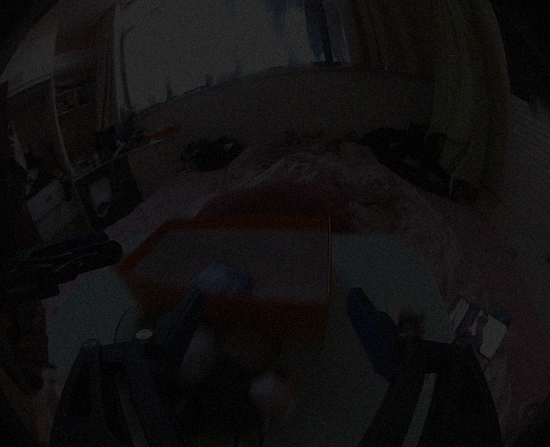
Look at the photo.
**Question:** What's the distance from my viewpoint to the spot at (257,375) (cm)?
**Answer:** 13

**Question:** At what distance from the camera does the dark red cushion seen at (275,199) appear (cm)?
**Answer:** 37

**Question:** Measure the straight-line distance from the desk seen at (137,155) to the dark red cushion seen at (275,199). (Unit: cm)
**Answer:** 145

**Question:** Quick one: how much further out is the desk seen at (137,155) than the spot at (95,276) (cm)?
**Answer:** 95

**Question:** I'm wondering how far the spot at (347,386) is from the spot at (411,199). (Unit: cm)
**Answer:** 71

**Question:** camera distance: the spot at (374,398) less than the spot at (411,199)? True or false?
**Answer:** True.

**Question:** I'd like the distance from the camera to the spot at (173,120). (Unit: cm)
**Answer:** 144

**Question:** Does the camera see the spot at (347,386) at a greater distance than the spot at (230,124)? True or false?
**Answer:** False.

